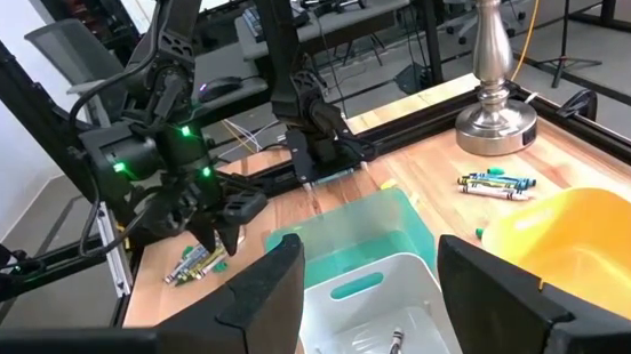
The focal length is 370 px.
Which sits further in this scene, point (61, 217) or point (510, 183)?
point (61, 217)

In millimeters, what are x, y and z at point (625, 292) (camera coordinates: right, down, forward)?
(301, 113, 332)

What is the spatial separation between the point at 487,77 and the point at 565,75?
2.269m

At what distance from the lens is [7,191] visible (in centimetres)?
282.1

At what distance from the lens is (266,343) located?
68 mm

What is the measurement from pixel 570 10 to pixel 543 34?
50.9 centimetres

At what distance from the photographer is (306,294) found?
0.366 m

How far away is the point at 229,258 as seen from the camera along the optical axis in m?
0.568

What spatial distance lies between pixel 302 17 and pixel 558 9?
123.79 inches

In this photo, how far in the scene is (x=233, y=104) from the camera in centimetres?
100.5

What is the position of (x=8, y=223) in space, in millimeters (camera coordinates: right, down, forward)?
(-2218, 338, 2818)

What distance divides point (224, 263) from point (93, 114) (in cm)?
243.2

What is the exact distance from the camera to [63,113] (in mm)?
544

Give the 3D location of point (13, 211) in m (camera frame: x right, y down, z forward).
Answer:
(-2.222, 0.260, 2.865)

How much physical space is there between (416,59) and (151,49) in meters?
3.043

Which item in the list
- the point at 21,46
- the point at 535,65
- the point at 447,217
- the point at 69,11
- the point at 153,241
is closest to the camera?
the point at 447,217

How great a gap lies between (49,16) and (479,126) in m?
3.664

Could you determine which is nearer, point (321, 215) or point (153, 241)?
point (321, 215)

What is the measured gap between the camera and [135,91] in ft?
1.439

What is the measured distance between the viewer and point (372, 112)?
80.9 cm

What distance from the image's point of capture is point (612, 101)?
1931 millimetres

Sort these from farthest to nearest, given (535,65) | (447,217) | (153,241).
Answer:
(535,65), (153,241), (447,217)

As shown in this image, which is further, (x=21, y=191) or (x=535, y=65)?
(x=21, y=191)
